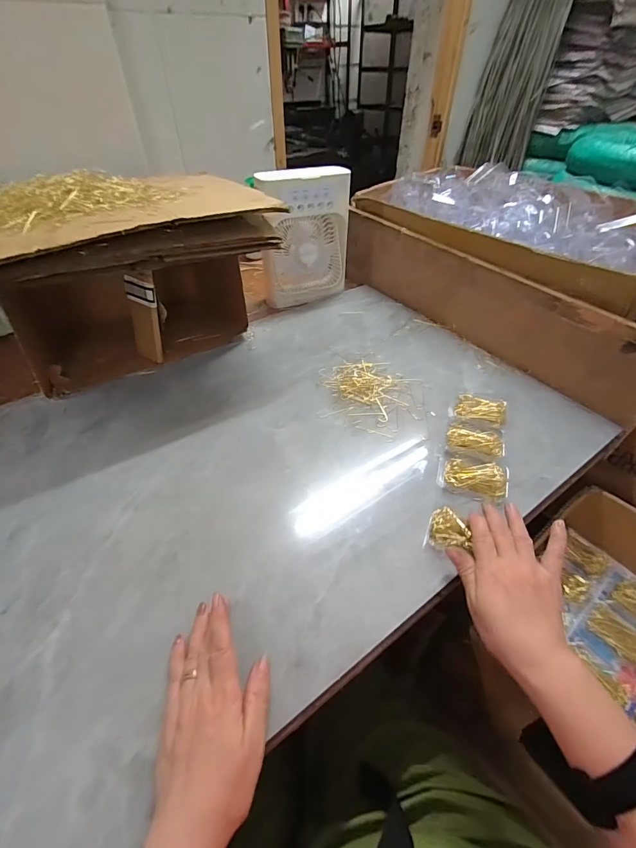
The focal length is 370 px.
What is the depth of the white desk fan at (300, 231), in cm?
81.9
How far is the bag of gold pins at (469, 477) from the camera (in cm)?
47.7
